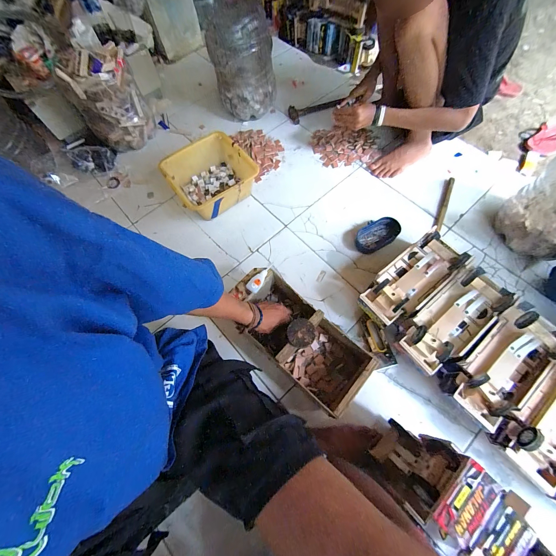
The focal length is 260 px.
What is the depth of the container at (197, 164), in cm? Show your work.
Edges: (176, 196), (245, 152)
Physical size: about 30.2 cm
Size in pixels = sqrt((245 - 176)^2 + (196 - 152)^2) = 82 px
Distance from the camera = focal length * physical size / size in pixels = 260 * 30.2 / 82 = 95.8 cm
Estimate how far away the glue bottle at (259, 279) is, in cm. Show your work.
Edges: (269, 267), (248, 291)
Physical size: about 7.9 cm
Size in pixels = sqrt((269 - 248)^2 + (291 - 267)^2) = 32 px
Distance from the camera = focal length * physical size / size in pixels = 260 * 7.9 / 32 = 64.2 cm
